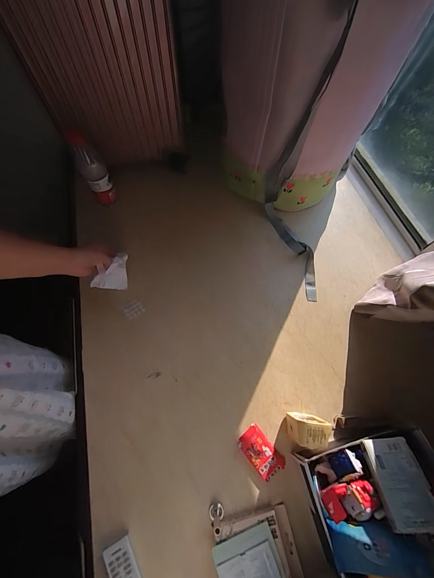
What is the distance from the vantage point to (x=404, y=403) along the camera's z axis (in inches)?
20.02

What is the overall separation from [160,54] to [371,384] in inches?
32.36

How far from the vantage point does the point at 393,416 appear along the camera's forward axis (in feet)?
1.643

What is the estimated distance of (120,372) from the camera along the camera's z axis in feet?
1.819

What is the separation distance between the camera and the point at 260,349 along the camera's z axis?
22.91 inches

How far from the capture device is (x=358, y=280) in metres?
0.646

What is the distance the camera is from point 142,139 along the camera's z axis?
2.221 feet

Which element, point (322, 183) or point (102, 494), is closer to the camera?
point (102, 494)

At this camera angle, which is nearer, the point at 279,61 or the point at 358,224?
the point at 279,61

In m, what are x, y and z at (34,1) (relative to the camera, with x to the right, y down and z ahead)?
(-0.299, -0.472, 0.414)

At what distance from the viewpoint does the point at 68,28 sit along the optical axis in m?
0.450

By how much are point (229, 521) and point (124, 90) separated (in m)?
0.894

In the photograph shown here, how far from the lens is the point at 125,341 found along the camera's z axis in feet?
1.907

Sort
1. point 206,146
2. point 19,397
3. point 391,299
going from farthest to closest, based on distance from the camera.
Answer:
point 206,146 → point 391,299 → point 19,397

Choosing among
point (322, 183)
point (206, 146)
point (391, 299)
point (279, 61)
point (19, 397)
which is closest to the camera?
point (19, 397)

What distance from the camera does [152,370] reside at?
562 mm

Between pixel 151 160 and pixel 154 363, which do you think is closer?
pixel 154 363

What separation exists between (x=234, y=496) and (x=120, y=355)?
0.360 metres

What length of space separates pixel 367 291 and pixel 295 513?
0.492 meters

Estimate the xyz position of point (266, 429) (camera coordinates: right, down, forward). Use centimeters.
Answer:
(10.3, 28.9, 51.8)

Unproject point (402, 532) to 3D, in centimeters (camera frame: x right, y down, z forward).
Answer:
(26.1, 34.2, 35.5)

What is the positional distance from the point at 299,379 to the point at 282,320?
0.136 meters

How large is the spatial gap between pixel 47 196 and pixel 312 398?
0.789 meters
